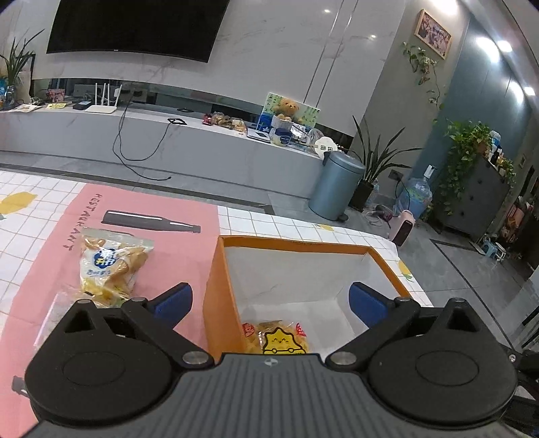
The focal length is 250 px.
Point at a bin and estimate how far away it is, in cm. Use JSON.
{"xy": [343, 170], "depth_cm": 136.5}
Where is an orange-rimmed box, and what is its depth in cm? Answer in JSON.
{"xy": [261, 279], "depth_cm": 28.9}
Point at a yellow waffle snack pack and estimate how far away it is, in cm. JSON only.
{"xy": [111, 257], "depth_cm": 25.1}
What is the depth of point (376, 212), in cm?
183.0
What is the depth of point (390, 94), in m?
1.552
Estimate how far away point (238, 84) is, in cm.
137.4
